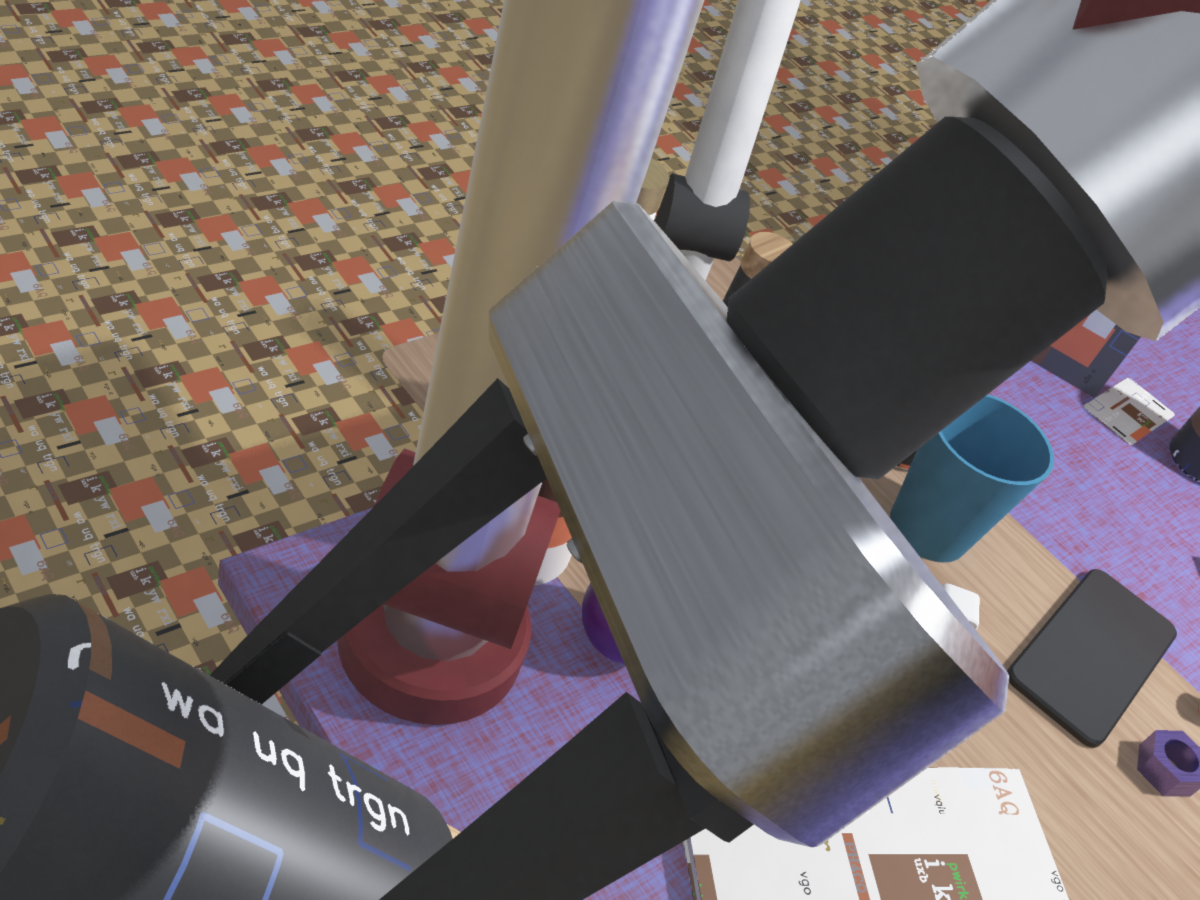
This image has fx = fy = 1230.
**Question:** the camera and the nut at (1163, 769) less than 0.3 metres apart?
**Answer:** Nope.

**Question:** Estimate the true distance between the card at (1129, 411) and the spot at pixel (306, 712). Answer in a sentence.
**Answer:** My estimate is 0.791 metres.

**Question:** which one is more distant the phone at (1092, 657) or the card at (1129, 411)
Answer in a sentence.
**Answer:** The card is farther.

